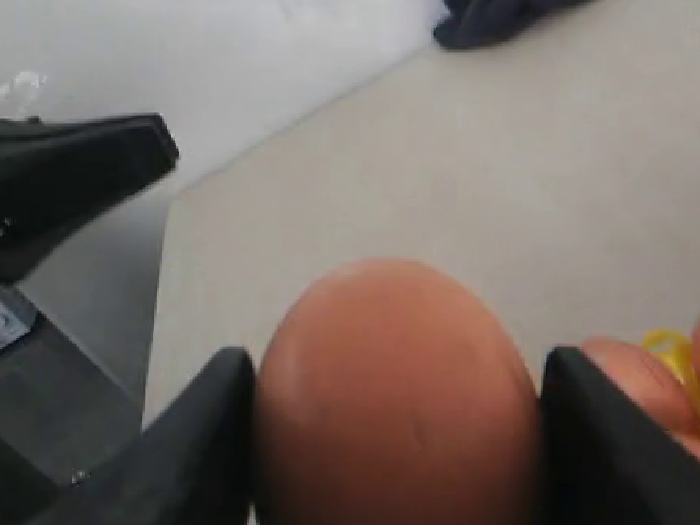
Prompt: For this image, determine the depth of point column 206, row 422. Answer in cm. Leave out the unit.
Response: 9.5

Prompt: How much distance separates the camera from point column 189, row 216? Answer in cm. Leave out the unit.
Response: 74.0

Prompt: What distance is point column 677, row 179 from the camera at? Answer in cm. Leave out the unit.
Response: 42.0

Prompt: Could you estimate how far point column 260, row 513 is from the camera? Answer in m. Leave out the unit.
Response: 0.105

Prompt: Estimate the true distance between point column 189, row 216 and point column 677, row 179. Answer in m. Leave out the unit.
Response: 0.462

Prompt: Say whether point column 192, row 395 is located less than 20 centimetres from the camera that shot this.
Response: yes

